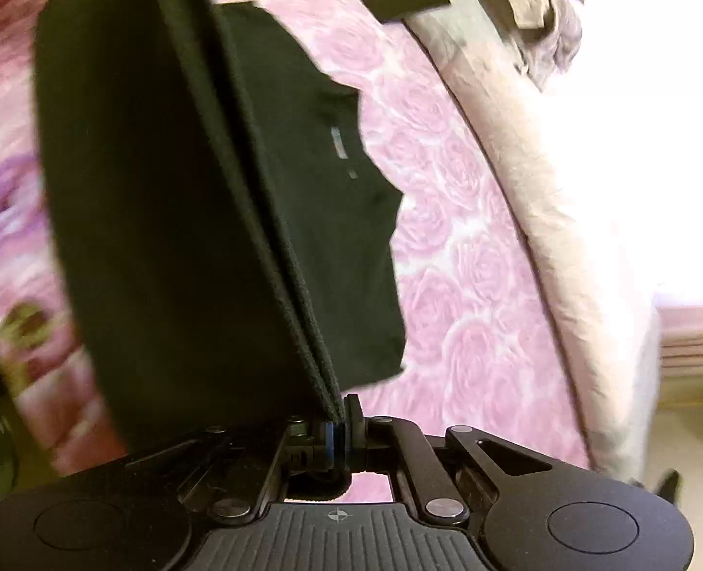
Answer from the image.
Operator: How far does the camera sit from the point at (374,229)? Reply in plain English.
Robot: The camera sees the point at (374,229) at a depth of 40.6 cm.
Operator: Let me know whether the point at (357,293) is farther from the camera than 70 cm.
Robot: No.
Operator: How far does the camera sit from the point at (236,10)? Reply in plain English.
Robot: The distance from the camera to the point at (236,10) is 35.9 cm.
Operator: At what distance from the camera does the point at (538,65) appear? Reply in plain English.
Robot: The point at (538,65) is at a depth of 63.7 cm.
